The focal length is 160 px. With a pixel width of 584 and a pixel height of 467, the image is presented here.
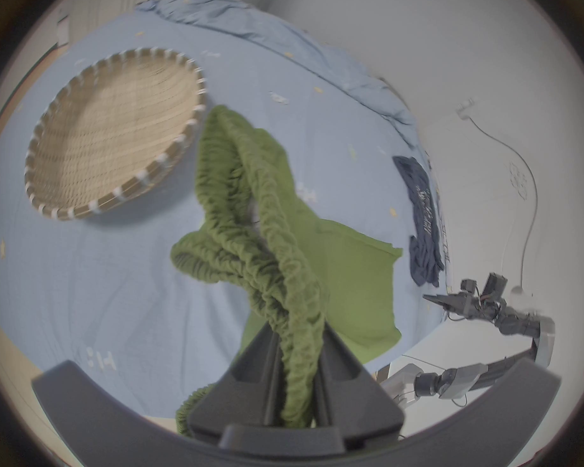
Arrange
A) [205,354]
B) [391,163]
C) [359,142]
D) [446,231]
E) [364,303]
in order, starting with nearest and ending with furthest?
[205,354] → [364,303] → [359,142] → [391,163] → [446,231]

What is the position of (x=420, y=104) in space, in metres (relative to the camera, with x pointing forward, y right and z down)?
(1.009, 1.191, -1.205)

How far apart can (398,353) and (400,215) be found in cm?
44.8

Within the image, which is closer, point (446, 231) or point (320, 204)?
point (320, 204)

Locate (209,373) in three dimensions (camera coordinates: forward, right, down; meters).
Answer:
(0.167, -0.115, 0.193)

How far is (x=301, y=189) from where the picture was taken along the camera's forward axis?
0.298m

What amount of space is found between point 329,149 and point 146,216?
0.386 m

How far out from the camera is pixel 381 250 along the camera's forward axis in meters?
0.361

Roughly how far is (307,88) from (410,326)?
32.17 inches

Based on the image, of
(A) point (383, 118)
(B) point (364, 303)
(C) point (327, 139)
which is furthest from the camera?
(A) point (383, 118)

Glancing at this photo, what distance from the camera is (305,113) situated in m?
0.350

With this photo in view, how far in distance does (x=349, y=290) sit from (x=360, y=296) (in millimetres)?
36

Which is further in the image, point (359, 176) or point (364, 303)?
point (359, 176)

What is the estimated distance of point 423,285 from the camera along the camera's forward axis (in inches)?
20.11

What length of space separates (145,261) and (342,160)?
0.438 meters

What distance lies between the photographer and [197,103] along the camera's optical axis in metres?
0.152

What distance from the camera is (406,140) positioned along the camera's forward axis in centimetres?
71.6

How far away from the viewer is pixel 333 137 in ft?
1.255

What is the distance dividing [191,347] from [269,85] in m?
0.534

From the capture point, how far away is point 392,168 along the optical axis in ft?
1.756

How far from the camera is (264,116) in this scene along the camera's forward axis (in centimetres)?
28.7

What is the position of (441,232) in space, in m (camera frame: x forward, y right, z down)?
(0.739, 0.863, -0.006)

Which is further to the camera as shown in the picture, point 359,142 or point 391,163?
point 391,163
